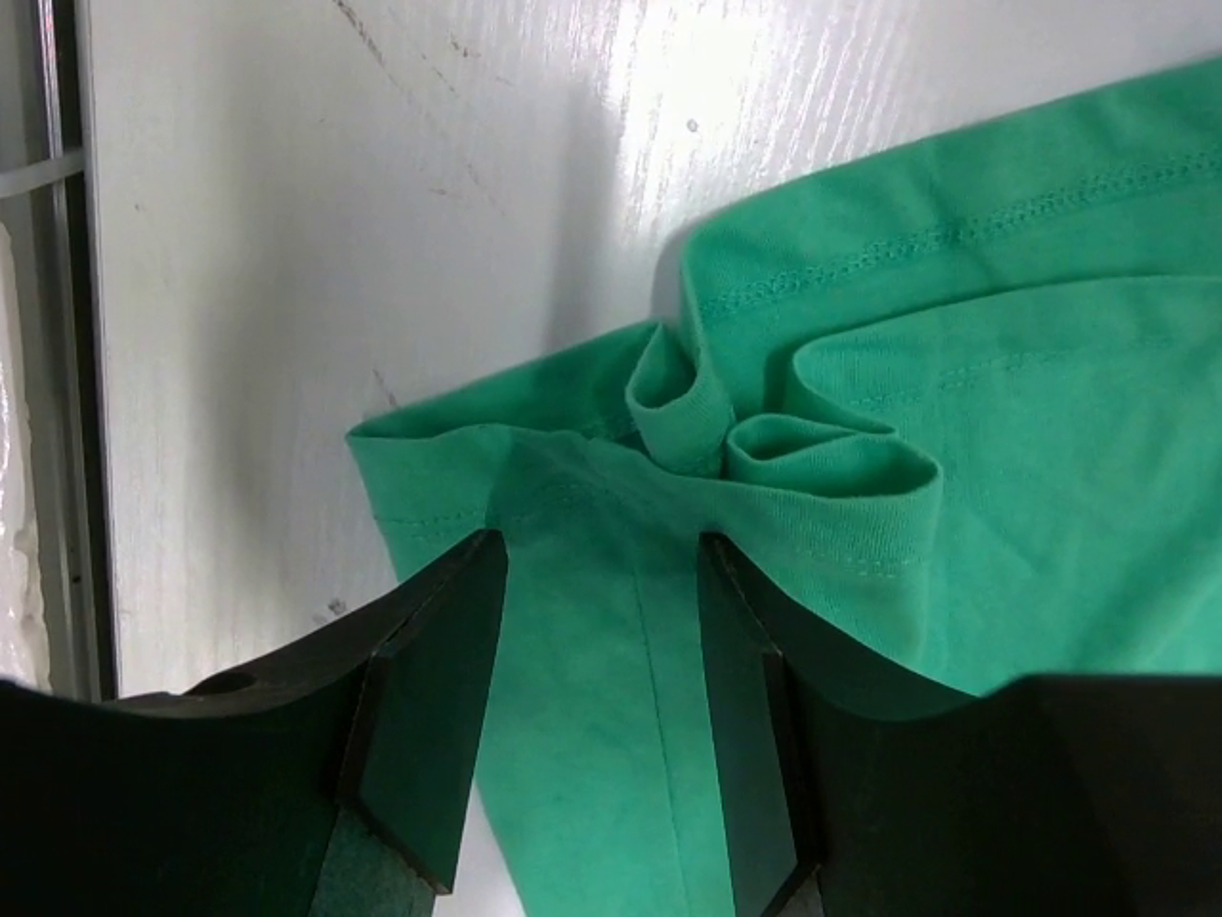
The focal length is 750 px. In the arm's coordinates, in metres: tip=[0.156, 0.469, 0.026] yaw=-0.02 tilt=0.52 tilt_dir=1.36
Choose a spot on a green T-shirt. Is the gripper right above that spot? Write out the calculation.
Green T-shirt: at (930, 386)
Where the gripper would land: (596, 535)
Gap right in the image ≈ 0.069 m
Gap up in the image ≈ 0.029 m
Image right, in the arm's axes = (cos(yaw), sin(yaw)) = (cos(-0.02), sin(-0.02)) = (1.000, -0.020)
Image up, in the arm's axes = (-sin(yaw), cos(yaw)) = (0.020, 1.000)
Move = gap right · image right + gap up · image up = 0.069 · (1.000, -0.020) + 0.029 · (0.020, 1.000) = (0.070, 0.028) m
New position = tip + move = (0.156, 0.469) + (0.070, 0.028) = (0.226, 0.497) m
Distance to move = √(0.070² + 0.028²) = 0.075 m
Lined up (within 0.02 m)? 0.075 ≥ 0.02, so no
